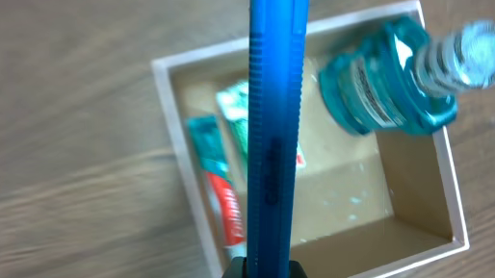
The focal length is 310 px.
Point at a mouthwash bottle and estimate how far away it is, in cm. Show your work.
Position in the image: (391, 85)
Edge pixels: (415, 21), (415, 134)
Size in pixels = 134 - 21 = 113 px
Physical size: about 7.3 cm
Depth = focal length * physical size / size in pixels = 310 * 7.3 / 113 = 20.0 cm
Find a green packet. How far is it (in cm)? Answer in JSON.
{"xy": [233, 96], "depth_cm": 30.0}
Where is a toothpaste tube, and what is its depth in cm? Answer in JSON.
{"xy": [202, 124], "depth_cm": 29.1}
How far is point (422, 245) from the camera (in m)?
0.26
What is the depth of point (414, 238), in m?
0.28
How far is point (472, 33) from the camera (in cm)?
15.2
